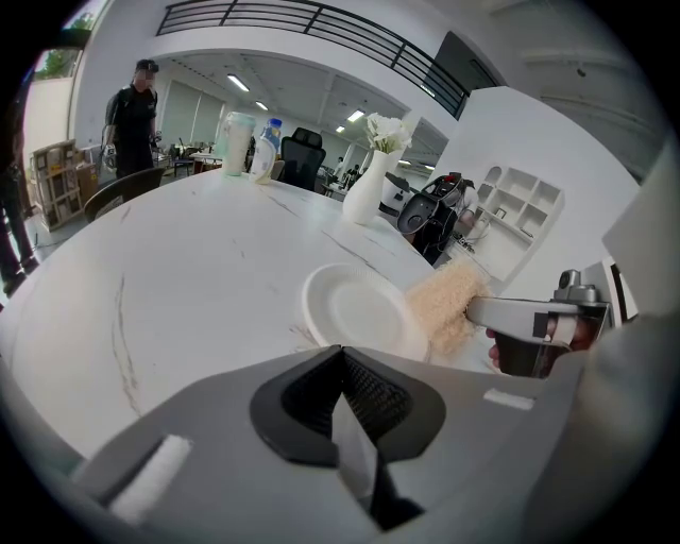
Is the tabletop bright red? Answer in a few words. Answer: No, it's white.
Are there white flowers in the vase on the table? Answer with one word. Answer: Yes
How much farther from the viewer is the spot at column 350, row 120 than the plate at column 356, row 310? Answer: Approximately 342 cm.
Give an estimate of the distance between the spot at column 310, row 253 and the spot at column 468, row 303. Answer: Approximately 20 cm.
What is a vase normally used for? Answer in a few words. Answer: Holding and displaying flowers.
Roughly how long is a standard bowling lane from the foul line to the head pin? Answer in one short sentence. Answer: A standard bowling lane is about 60 feet (18 metres) from the foul line to the head pin.
